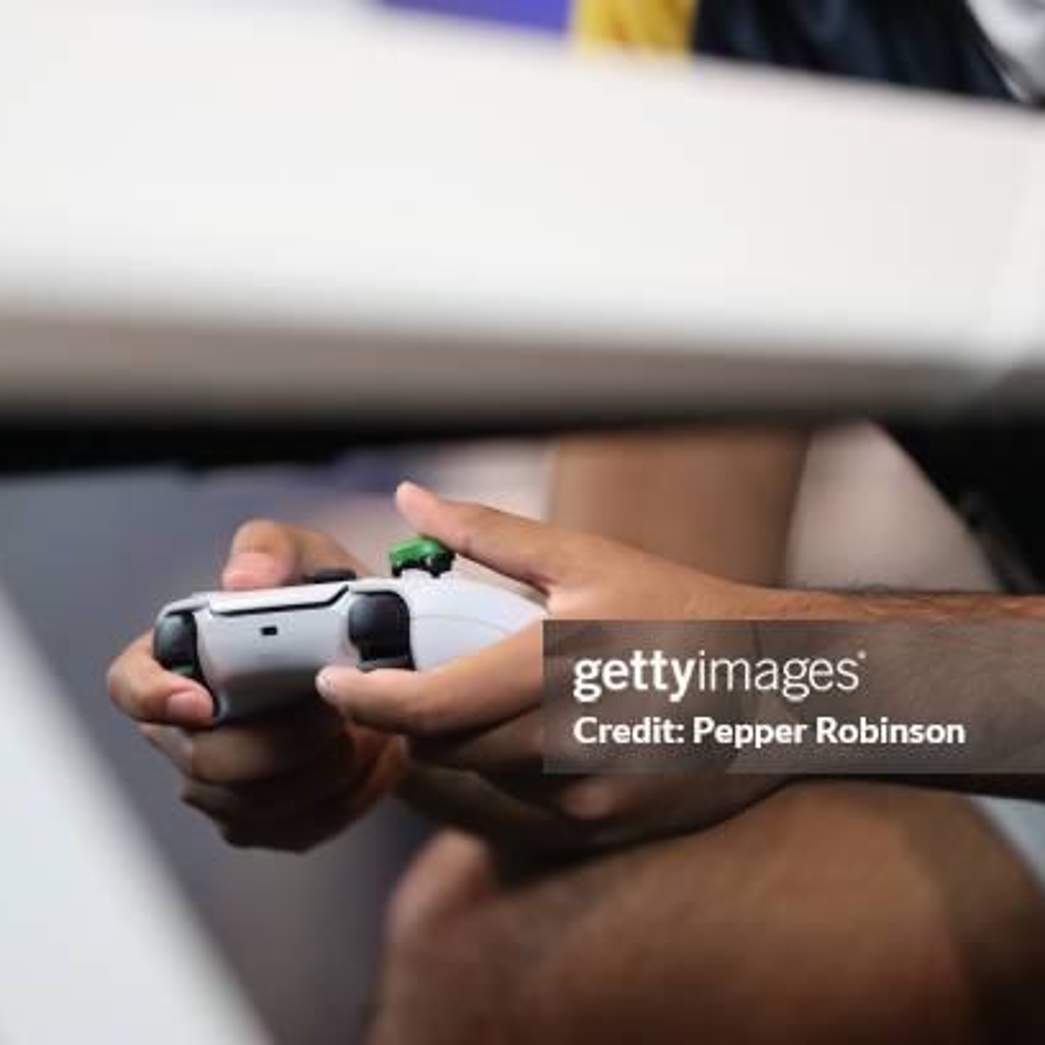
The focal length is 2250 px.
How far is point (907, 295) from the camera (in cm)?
90.4
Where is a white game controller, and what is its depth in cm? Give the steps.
Position in the image: (331, 631)
Endpoints: (157, 656), (536, 605)
Size in the image = √((536 - 157)² + (656 - 605)²) = 382 px
Physical size ≈ 15.0 cm
Depth = focal length · physical size / size in the image = 2250 · 15.0 / 382 = 88.4 cm
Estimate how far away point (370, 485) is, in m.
0.897
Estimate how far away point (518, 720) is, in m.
0.902
